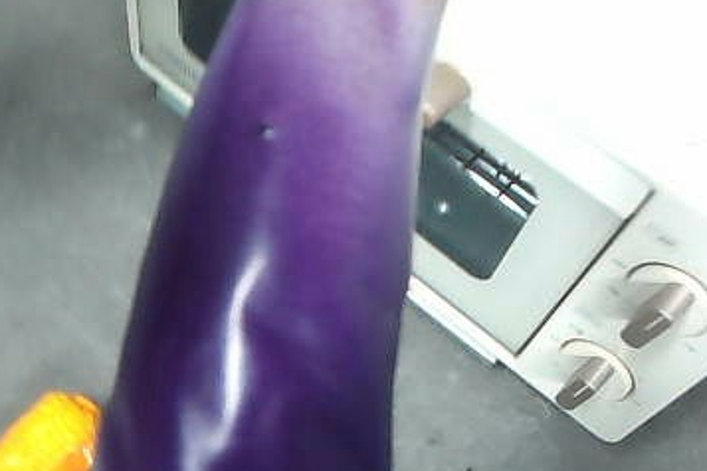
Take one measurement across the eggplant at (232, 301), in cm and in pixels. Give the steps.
True size ≈ 3.1 cm
Opposite edges: (137, 292), (398, 317)
Size in pixels = √((398 − 137)² + (317 − 292)²) = 262 px
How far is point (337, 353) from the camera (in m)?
0.099
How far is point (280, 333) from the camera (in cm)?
9.6
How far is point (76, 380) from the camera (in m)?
0.498
